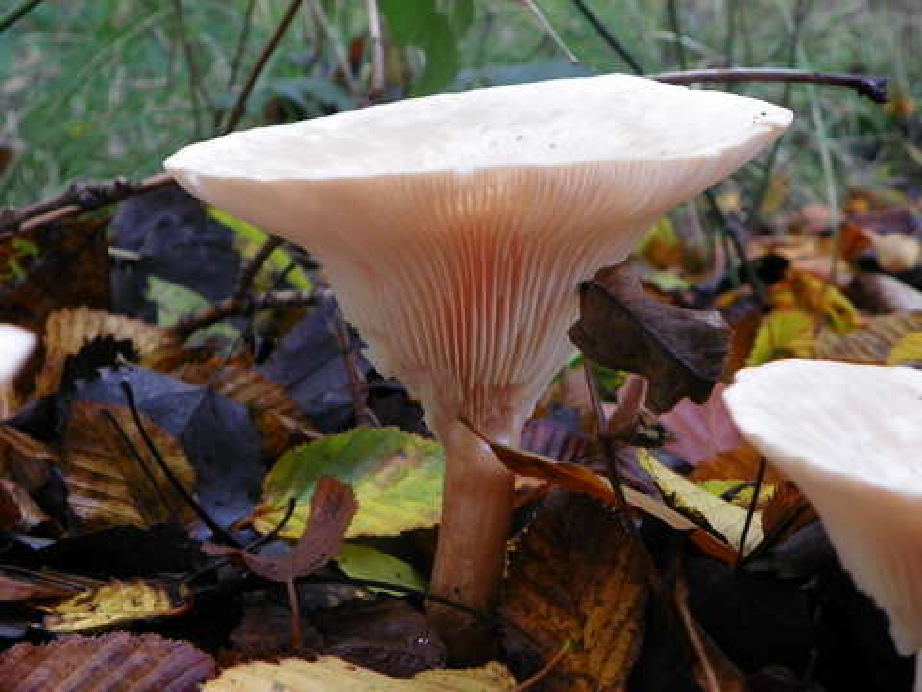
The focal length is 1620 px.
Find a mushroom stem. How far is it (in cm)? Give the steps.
Position in the image: (469, 541)
Edges: (463, 664), (475, 435)
Size in pixels = √((475 - 463)² + (664 - 435)²) = 229 px
True size ≈ 4.8 cm
Distance = focal length × true size / size in pixels = 1620 × 4.8 / 229 = 34.0 cm
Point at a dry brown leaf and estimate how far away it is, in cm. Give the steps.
Position in the image: (584, 483)
Edges: (485, 441), (696, 525)
Size in pixels = √((696 - 485)² + (525 - 441)²) = 227 px
True size ≈ 4.5 cm
Distance = focal length × true size / size in pixels = 1620 × 4.5 / 227 = 32.1 cm
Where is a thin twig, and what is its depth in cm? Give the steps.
Position in the image: (619, 489)
Edges: (584, 358), (659, 600)
Size in pixels = √((659 - 584)² + (600 - 358)²) = 253 px
True size ≈ 4.8 cm
Distance = focal length × true size / size in pixels = 1620 × 4.8 / 253 = 30.7 cm
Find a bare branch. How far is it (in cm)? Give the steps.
Position in the image: (782, 75)
Edges: (646, 75), (888, 83)
Size in pixels = √((888 - 646)² + (83 - 75)²) = 242 px
True size ≈ 5.5 cm
Distance = focal length × true size / size in pixels = 1620 × 5.5 / 242 = 36.8 cm
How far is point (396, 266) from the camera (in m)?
0.317
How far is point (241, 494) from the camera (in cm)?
38.8
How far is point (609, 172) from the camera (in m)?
0.284
